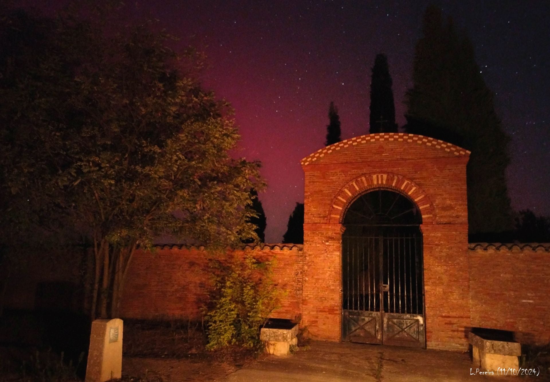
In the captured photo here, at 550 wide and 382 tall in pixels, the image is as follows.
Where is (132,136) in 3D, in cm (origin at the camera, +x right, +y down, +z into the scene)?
(-283, -108, 839)

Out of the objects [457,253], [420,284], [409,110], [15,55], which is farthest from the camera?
[409,110]

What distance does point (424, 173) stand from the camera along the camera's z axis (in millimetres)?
10383

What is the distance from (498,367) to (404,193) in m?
4.25

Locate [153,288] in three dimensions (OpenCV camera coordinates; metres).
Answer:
(-3.51, 2.81, 12.22)

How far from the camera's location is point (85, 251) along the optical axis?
13289 mm

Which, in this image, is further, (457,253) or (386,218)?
(386,218)

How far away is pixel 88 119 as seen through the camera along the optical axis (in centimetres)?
813

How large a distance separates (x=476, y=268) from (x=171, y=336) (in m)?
7.51

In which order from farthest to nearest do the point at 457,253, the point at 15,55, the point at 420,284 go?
the point at 420,284 → the point at 457,253 → the point at 15,55

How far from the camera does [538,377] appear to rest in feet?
25.5

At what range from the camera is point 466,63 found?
15.4 meters

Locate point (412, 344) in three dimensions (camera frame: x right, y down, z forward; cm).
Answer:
(323, 361, 998)

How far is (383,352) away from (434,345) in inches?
49.7

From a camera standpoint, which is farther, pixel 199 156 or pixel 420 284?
pixel 420 284

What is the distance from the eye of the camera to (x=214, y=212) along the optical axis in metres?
9.11

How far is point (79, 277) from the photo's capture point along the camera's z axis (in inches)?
520

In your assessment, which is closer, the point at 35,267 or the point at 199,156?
the point at 199,156

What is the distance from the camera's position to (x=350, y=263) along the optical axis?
58.4 ft

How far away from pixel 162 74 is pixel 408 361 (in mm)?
7819

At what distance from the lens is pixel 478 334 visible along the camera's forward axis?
9.05 meters

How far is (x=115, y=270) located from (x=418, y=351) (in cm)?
720

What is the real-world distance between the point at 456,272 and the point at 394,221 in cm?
564
